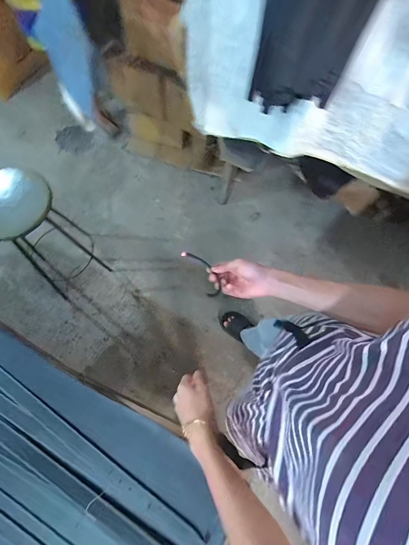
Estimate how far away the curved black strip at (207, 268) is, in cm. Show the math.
Opposite edges: (185, 251), (215, 297)
Real span ≈ 10.8 cm
Apparent span = √((215 − 185)² + (297 − 251)²) = 55 px
Focal length ≈ 280 px
Distance from the camera = focal length × real span / apparent span = 280 × 10.8 / 55 = 55.0 cm
